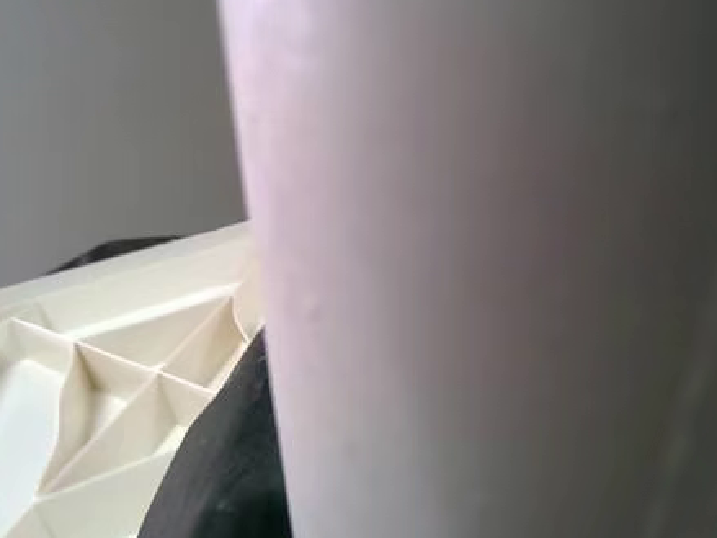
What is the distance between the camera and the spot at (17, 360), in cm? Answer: 49 cm
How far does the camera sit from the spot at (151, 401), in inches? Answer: 16 in
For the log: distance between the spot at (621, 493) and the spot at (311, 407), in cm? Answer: 3 cm
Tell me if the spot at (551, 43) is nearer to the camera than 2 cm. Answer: nope
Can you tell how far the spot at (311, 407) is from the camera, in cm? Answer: 6 cm
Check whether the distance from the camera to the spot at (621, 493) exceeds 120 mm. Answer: nope
